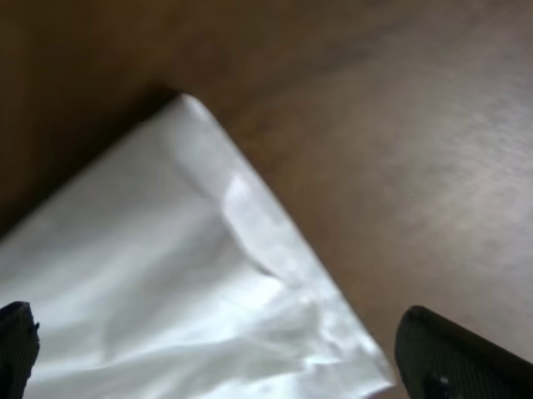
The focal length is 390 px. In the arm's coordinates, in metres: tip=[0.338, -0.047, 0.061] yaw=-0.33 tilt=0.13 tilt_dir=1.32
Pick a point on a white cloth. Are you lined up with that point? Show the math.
White cloth: at (163, 266)
Spot straight below the gripper: (218, 217)
Offset right in the image ≈ -0.024 m
Offset up in the image ≈ -0.024 m
Image right, in the arm's axes = (cos(yaw), sin(yaw)) = (cos(-0.33), sin(-0.33)) = (0.946, -0.324)
Image up, in the arm's axes = (-sin(yaw), cos(yaw)) = (0.324, 0.946)
Move = offset right × image right + offset up × image up = -0.024 × (0.946, -0.324) + (-0.024) × (0.324, 0.946) = (-0.030, -0.015) m
New position = tip + move = (0.338, -0.047) + (-0.030, -0.015) = (0.308, -0.062) m
Distance to move = √((-0.030)² + (-0.015)²) = 0.034 m
Lined up (within 0.02 m)? 0.034 ≥ 0.02, so no
